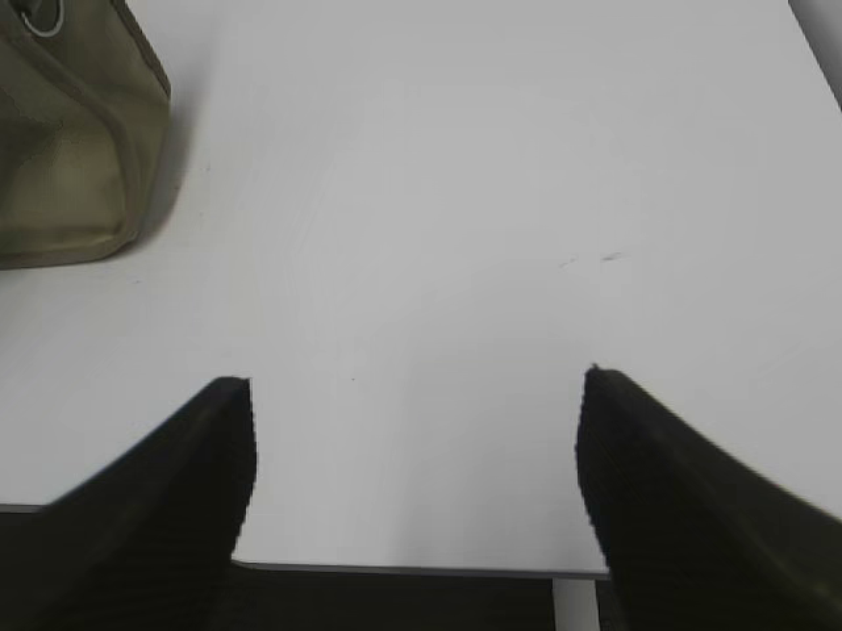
How far does the bag seen at (67, 145) sit from the gripper fingertips?
Answer:
350 millimeters
